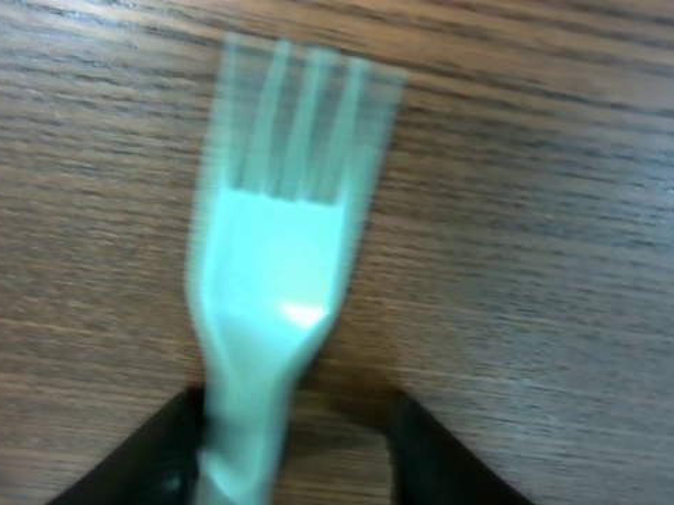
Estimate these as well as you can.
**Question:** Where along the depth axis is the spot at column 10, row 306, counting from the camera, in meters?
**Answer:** 0.082 meters

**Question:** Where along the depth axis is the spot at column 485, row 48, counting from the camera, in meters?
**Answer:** 0.071 meters

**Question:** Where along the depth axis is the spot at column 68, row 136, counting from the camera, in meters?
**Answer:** 0.071 meters

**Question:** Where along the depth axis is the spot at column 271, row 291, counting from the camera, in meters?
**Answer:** 0.077 meters

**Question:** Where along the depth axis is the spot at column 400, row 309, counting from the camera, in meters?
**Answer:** 0.088 meters

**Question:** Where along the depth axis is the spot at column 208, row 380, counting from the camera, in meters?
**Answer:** 0.090 meters

